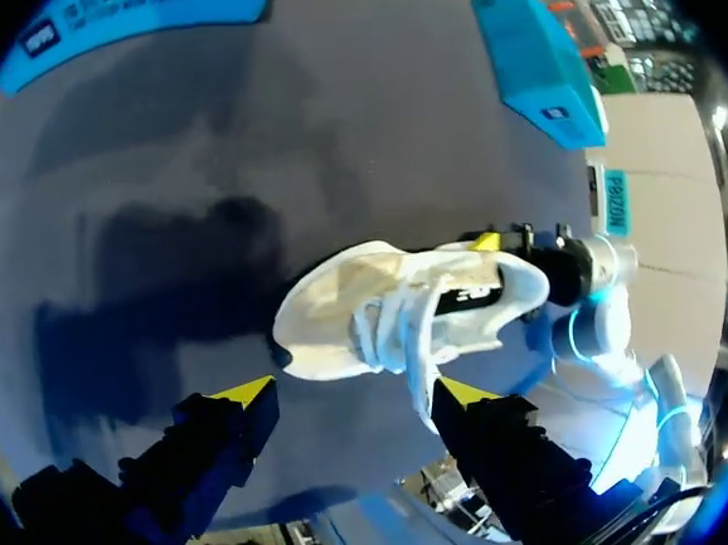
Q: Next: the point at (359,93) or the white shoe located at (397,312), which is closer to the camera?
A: The white shoe located at (397,312), it seems.
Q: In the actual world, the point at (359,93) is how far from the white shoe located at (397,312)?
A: They're about 22.6 cm apart.
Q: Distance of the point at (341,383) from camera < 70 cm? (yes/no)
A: Yes
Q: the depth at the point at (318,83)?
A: 21.5 cm from the camera.
